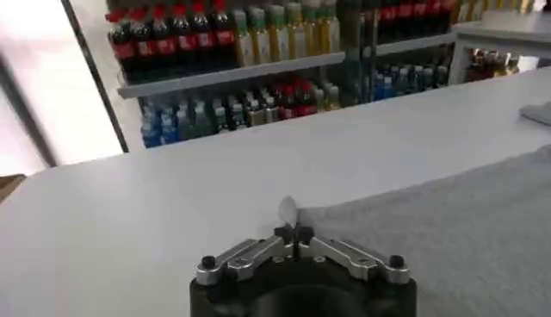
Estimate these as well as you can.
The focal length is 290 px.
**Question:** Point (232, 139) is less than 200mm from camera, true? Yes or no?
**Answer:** No

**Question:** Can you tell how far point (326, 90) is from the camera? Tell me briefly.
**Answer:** Looks like 1276mm.

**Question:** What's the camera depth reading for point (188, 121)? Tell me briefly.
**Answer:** Close to 1125mm.

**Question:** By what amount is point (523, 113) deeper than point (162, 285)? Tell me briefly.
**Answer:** Around 170mm, I think.

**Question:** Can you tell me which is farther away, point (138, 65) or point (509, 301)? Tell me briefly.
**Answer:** Point (138, 65) is further away.

